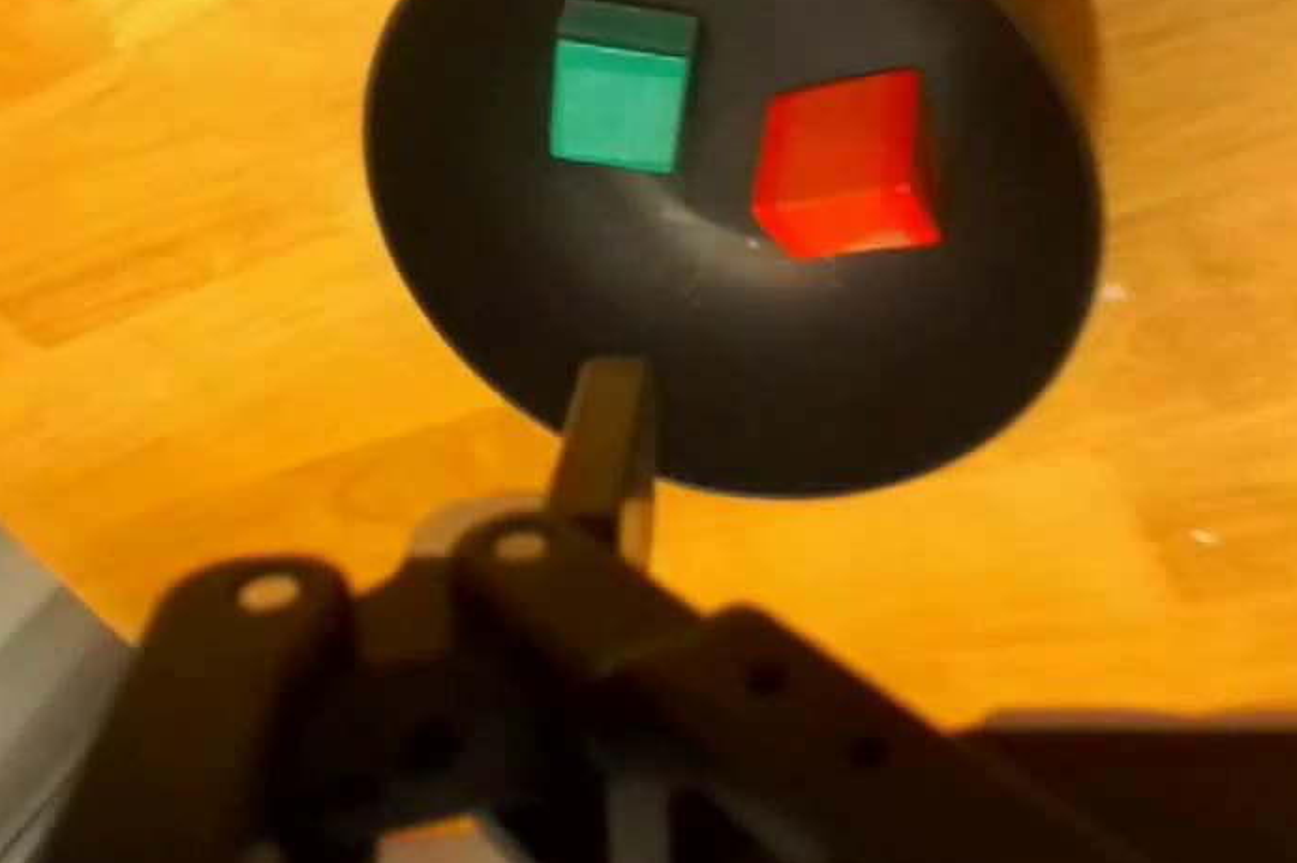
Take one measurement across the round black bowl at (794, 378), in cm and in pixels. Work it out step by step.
Physical span ~ 17.0 cm
Edge pixels: (387, 27), (1084, 325)
Apparent span = sqrt((1084 - 387)**2 + (325 - 27)**2) = 758 px
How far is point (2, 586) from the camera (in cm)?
88.5
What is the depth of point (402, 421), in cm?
47.5
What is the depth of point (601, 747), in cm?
9.6
